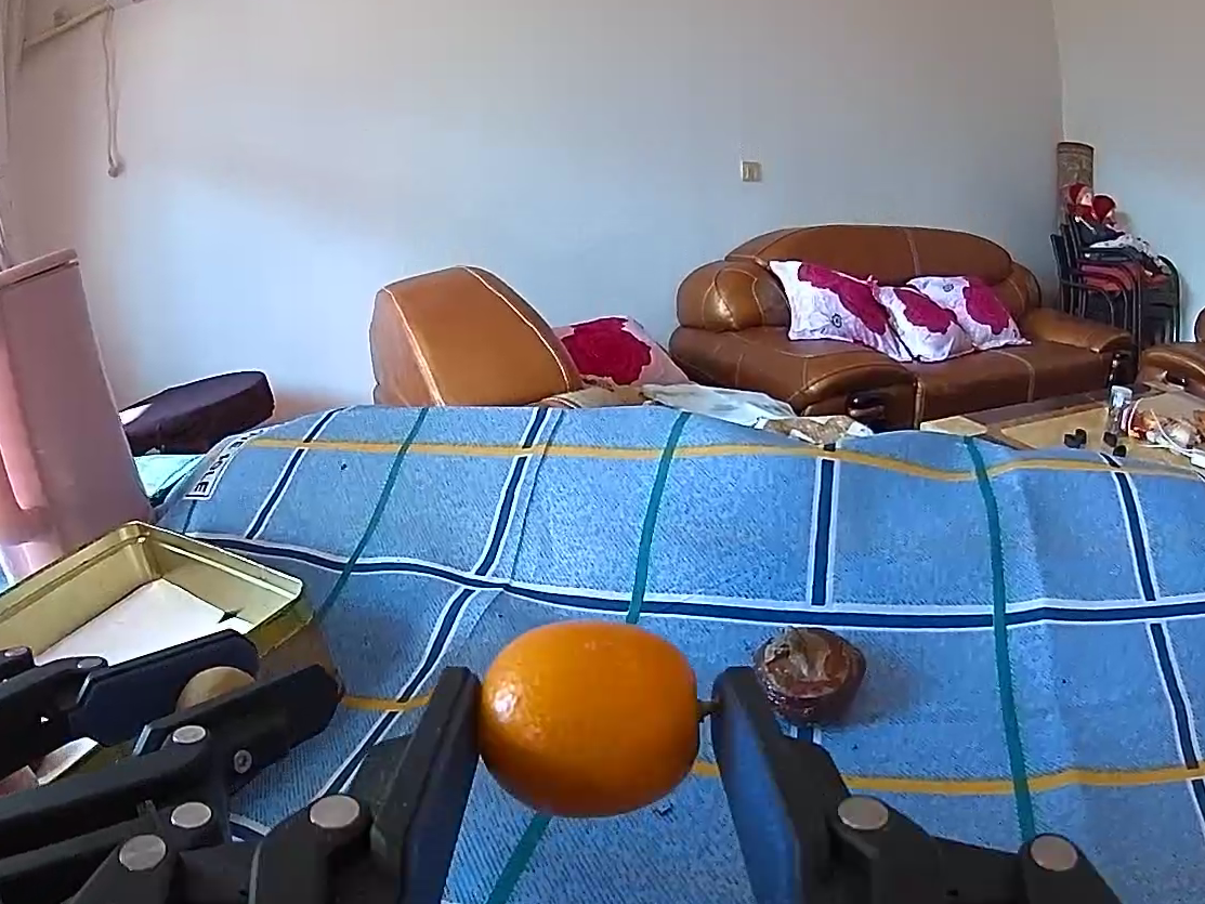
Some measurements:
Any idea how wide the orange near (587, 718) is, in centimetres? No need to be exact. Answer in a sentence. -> The orange near (587, 718) is roughly 4 centimetres across.
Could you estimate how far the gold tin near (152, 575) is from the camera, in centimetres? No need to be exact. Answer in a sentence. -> The gold tin near (152, 575) lies at roughly 34 centimetres from the camera.
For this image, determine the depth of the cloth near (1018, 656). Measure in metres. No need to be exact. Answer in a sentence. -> Looking through the camera, the cloth near (1018, 656) is about 0.22 metres away.
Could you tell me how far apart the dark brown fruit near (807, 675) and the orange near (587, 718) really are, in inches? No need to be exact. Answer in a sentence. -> As the crow flies, the dark brown fruit near (807, 675) to the orange near (587, 718) is 6 inches.
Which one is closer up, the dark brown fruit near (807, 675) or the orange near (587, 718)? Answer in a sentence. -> Out of the dark brown fruit near (807, 675) and the orange near (587, 718), closest to the camera is the orange.
